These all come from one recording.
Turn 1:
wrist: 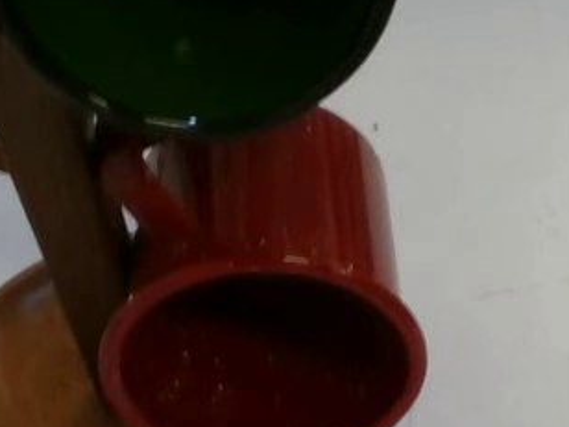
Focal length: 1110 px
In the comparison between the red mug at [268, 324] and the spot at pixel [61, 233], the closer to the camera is the spot at pixel [61, 233].
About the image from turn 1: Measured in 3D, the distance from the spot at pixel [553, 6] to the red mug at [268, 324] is 27.1 centimeters.
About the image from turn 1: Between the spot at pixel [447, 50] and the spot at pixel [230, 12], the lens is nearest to the spot at pixel [230, 12].
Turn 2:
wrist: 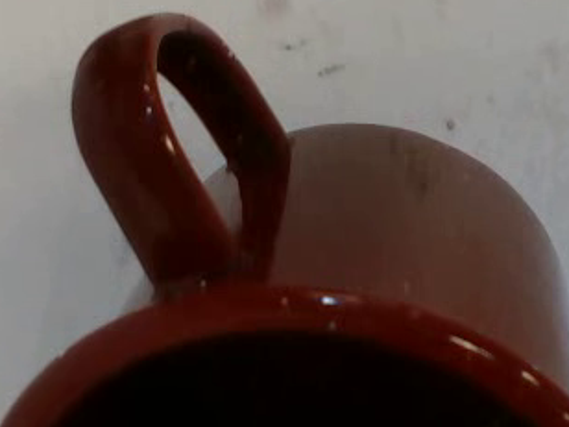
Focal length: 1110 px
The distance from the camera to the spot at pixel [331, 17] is 30.0 centimeters.
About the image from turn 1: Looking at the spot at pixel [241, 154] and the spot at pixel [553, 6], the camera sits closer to the spot at pixel [241, 154].
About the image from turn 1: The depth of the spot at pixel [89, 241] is 34.3 centimeters.
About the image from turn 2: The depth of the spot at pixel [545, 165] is 27.2 centimeters.
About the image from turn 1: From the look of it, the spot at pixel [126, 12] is 29.0 centimeters from the camera.
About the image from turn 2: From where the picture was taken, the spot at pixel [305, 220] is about 14.6 centimeters away.
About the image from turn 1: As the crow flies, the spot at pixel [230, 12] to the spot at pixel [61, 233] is 9.1 centimeters.
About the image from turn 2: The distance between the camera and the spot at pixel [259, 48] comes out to 30.4 centimeters.
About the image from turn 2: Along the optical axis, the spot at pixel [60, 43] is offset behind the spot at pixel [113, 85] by 18.7 centimeters.
